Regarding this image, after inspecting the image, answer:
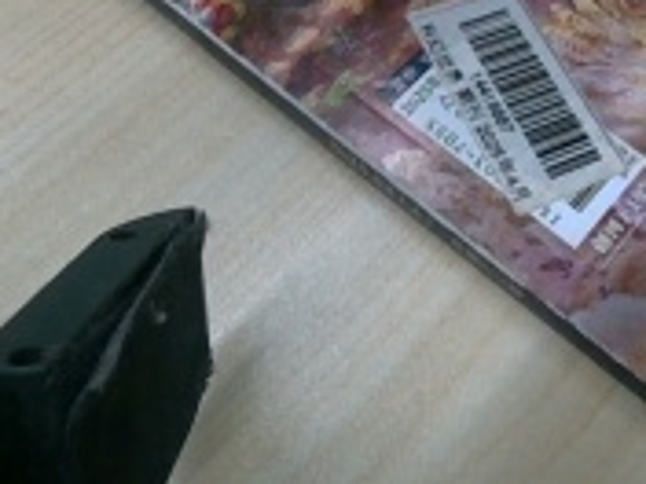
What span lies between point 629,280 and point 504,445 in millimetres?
30

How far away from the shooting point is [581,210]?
11.7cm

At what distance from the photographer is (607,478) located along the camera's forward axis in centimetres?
10.7

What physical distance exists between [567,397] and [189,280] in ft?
0.18

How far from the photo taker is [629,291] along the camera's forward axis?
0.11 m

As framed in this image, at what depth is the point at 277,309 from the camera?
0.391 feet

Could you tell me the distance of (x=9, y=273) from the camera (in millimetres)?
124

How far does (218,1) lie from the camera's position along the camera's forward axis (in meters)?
0.14

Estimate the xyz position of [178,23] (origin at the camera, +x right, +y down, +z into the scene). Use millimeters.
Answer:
(-25, -38, 141)

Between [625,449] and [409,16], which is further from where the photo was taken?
[409,16]

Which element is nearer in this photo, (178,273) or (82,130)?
(178,273)

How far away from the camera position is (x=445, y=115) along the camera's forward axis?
0.12 meters

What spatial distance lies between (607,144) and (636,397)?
3.9 centimetres

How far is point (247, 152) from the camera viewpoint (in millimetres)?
130

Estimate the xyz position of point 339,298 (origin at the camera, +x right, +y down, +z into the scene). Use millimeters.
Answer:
(3, 8, 119)

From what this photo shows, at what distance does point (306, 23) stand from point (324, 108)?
16mm

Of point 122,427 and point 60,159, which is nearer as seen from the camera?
point 122,427
